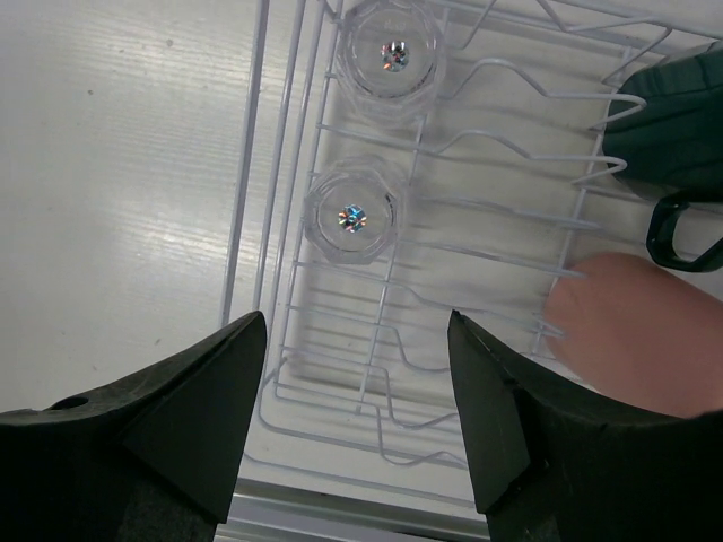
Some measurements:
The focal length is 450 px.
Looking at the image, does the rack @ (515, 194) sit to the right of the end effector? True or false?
true
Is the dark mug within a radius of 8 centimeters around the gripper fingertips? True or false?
false
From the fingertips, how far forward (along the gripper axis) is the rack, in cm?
15 centimeters from the fingertips.
